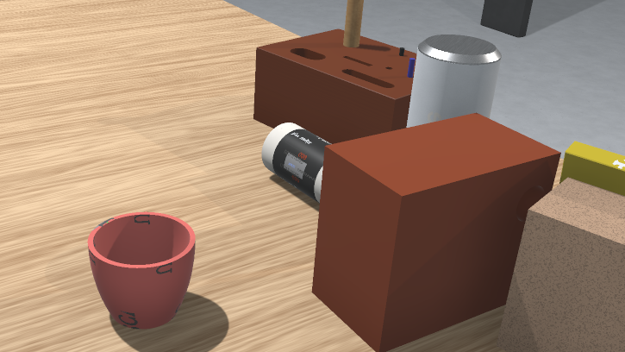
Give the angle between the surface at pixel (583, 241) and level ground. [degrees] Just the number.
90
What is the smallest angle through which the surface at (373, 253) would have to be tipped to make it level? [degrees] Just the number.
90
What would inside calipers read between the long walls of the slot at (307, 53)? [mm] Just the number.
20
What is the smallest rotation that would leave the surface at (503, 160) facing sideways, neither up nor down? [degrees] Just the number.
90
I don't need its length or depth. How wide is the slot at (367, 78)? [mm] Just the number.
12
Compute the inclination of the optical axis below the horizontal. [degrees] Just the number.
26
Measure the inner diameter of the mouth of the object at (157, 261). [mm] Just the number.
54
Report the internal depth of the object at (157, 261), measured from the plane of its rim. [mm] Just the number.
41
